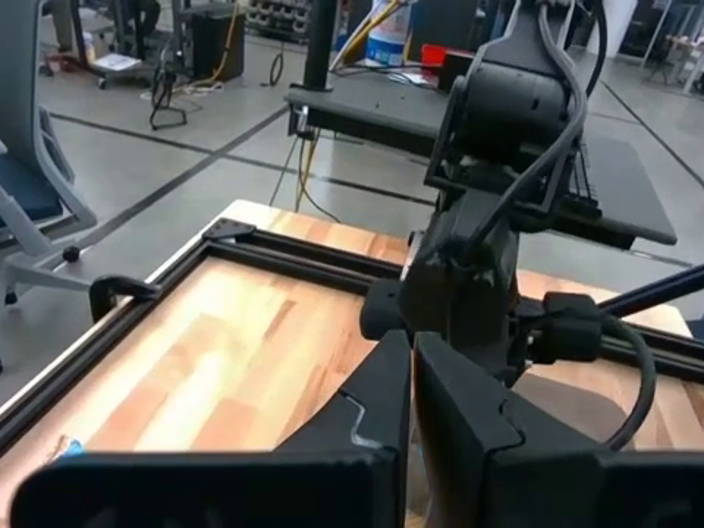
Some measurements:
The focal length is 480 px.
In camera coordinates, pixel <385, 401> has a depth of 71 millimetres.
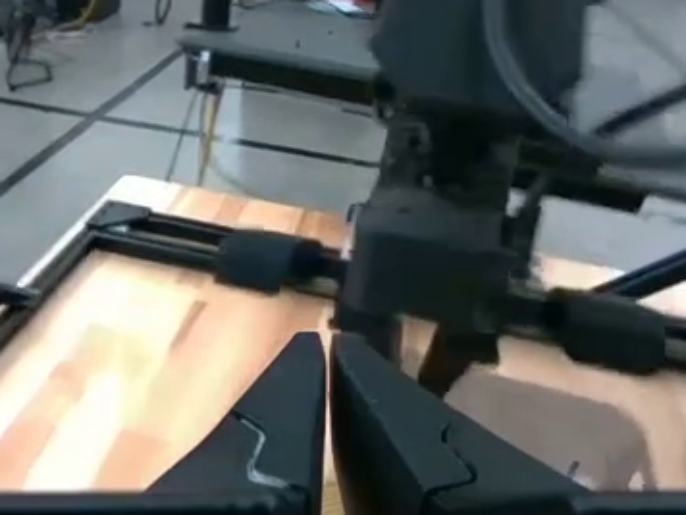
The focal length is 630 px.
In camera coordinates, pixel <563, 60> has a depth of 210 millimetres.
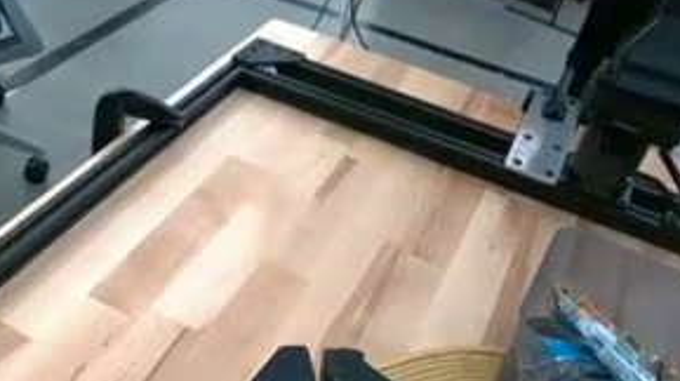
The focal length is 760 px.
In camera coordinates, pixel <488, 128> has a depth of 810 millimetres.
